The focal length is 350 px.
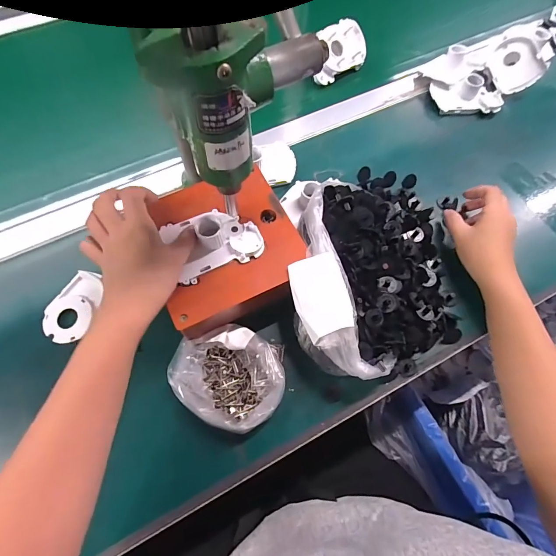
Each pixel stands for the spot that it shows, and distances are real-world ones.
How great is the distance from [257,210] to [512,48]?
49.9 cm

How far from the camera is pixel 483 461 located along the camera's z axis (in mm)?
565

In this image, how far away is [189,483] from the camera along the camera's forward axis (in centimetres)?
33.6

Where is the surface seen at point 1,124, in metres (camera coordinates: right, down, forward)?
(-0.546, -0.303, 0.685)

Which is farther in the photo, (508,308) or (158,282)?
(508,308)

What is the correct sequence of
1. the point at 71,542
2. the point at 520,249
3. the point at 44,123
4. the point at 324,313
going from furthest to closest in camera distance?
the point at 44,123 > the point at 520,249 > the point at 324,313 > the point at 71,542

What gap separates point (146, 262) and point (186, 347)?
114 mm

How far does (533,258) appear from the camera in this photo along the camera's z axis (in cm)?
47.1

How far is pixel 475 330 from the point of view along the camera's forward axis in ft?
1.316

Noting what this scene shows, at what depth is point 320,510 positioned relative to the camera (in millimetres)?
330

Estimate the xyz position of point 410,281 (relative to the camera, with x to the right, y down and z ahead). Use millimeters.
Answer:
(146, 4, 381)

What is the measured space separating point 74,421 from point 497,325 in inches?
16.23

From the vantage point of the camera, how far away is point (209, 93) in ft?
0.638

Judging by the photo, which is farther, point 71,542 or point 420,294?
point 420,294

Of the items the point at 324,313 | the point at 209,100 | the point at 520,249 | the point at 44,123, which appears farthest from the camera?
the point at 44,123

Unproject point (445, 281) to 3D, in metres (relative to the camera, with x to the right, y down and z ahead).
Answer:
(0.205, 0.005, 0.426)

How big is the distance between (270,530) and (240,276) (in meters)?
0.254

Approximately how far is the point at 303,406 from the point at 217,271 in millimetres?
166

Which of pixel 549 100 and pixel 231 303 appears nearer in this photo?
pixel 231 303

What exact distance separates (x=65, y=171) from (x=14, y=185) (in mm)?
102

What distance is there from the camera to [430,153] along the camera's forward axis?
523 millimetres

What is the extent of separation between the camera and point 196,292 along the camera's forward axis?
0.341 m

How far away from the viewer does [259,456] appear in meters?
0.338
